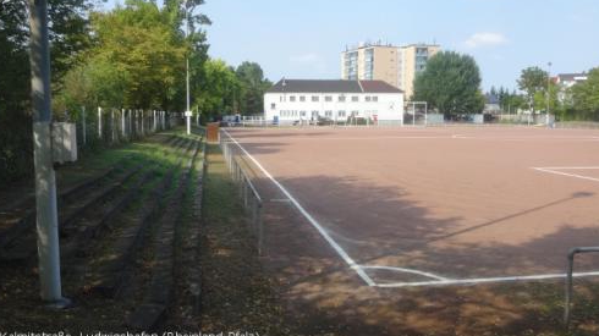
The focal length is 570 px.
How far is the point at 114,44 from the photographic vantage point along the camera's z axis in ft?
116

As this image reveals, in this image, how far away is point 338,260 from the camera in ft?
29.7

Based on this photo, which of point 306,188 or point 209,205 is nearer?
point 209,205

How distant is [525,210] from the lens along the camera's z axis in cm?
1390

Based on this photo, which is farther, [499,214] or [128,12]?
[128,12]

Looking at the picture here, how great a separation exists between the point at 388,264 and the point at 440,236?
2458mm

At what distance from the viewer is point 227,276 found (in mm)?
8047

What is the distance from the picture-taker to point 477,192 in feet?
55.8

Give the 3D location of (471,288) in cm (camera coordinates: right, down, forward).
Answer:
(228, 161, 762)

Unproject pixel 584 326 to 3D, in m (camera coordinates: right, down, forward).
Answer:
(3.06, 1.71, 6.18)

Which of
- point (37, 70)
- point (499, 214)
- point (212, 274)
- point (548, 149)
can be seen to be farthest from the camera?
point (548, 149)

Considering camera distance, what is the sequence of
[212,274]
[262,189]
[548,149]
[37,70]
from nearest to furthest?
[37,70], [212,274], [262,189], [548,149]

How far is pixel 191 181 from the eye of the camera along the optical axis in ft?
58.2

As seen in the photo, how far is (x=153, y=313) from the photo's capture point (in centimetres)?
558

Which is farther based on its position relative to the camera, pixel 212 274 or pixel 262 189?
pixel 262 189

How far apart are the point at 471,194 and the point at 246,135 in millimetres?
45203

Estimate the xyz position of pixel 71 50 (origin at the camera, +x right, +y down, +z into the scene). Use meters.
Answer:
(-6.31, -3.25, 15.67)

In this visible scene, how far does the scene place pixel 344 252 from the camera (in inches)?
378

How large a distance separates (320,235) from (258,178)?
959cm

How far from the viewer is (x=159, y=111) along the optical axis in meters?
51.2

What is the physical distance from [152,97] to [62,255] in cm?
3571

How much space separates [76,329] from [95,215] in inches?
195

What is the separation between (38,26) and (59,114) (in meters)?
15.7
